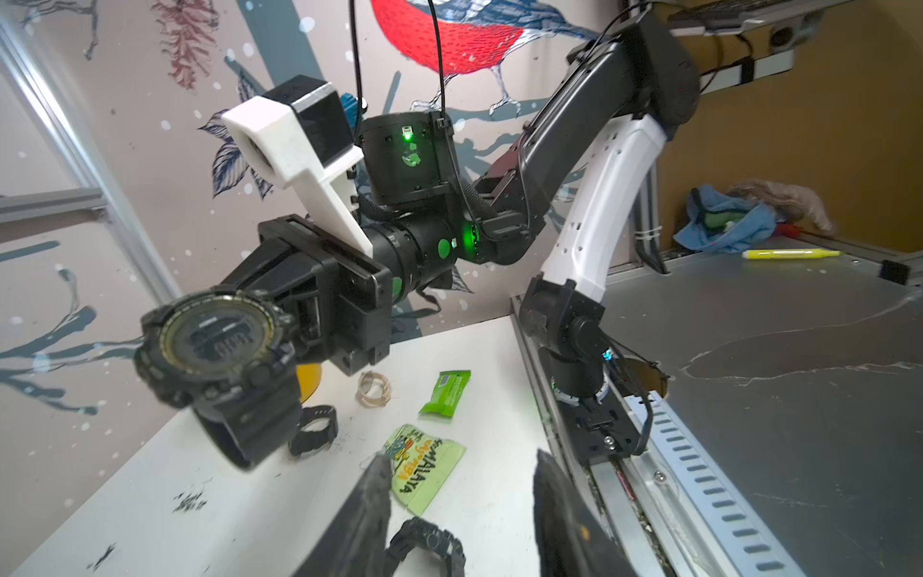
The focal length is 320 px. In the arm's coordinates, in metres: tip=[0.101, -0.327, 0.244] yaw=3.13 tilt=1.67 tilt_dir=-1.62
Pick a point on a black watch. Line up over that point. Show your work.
Black watch: pixel (216, 351)
Spot straight below the gripper: below the picture
Offset right in the picture ≈ -0.089 m
Offset up in the picture ≈ 0.040 m
Picture right, in the arm's axes = (cos(yaw), sin(yaw)) = (cos(3.13), sin(3.13)) = (-1.000, 0.012)
Picture up, in the arm's axes = (-sin(yaw), cos(yaw)) = (-0.012, -1.000)
Move = offset right · picture right + offset up · picture up = -0.089 · (-1.000, 0.012) + 0.040 · (-0.012, -1.000) = (0.089, -0.041) m
Target = tip + move = (0.101, -0.327) + (0.089, -0.041) = (0.190, -0.368) m
Distance to move = √(0.089² + (-0.041)²) = 0.098 m
Lined up already (within 0.02 m)? 0.098 ≥ 0.02, so no
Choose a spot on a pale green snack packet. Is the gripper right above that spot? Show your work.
Pale green snack packet: pixel (424, 457)
Spot straight below the gripper: below the picture
Offset right in the picture ≈ -0.109 m
Offset up in the picture ≈ 0.227 m
Picture right, in the arm's axes = (cos(yaw), sin(yaw)) = (cos(3.13), sin(3.13)) = (-1.000, 0.012)
Picture up, in the arm's axes = (-sin(yaw), cos(yaw)) = (-0.012, -1.000)
Move = offset right · picture right + offset up · picture up = -0.109 · (-1.000, 0.012) + 0.227 · (-0.012, -1.000) = (0.106, -0.228) m
Target = tip + move = (0.101, -0.327) + (0.106, -0.228) = (0.207, -0.555) m
Distance to move = √(0.106² + (-0.228)²) = 0.251 m
Lined up (within 0.02 m)? 0.251 ≥ 0.02, so no
